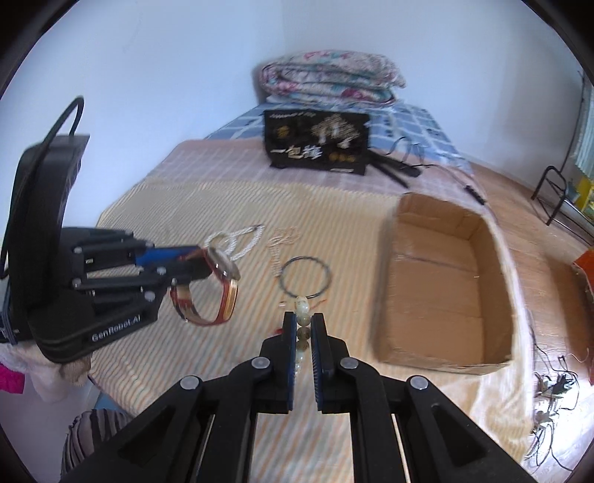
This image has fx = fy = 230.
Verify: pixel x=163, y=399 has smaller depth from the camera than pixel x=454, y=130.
Yep.
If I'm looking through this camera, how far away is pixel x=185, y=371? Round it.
23 cm.
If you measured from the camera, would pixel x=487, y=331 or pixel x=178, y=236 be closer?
Pixel x=487, y=331.
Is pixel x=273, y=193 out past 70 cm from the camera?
Nope.
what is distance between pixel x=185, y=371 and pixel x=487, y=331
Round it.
40 cm.
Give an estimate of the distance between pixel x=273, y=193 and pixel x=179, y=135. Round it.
53 cm.
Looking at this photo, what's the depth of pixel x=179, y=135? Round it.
65 cm.
